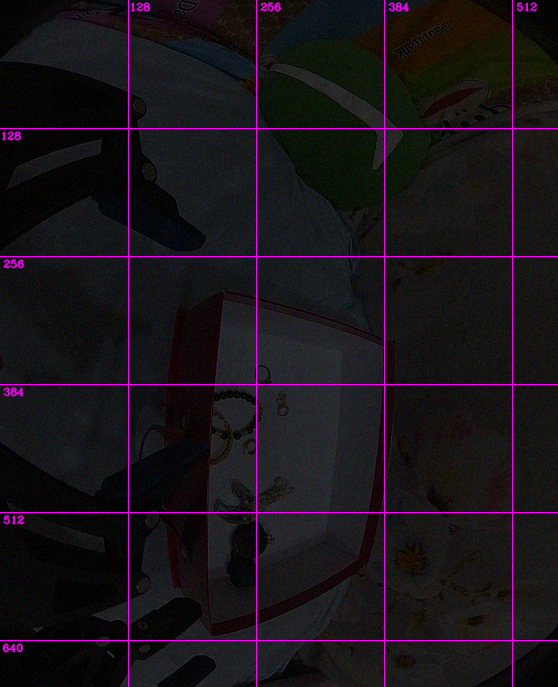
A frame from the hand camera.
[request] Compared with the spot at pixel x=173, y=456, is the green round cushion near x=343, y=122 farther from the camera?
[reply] yep
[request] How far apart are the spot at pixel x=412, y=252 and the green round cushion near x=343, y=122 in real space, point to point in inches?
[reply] 9.9
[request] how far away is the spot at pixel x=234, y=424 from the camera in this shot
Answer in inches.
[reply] 10.5
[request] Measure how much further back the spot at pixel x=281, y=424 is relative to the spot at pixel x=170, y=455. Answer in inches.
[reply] 8.4
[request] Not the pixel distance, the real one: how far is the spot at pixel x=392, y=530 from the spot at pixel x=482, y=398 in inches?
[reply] 10.3
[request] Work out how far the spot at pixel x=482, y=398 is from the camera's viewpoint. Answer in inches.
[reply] 10.4
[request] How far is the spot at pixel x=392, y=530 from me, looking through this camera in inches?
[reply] 13.0
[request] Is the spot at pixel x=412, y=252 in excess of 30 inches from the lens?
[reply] nope
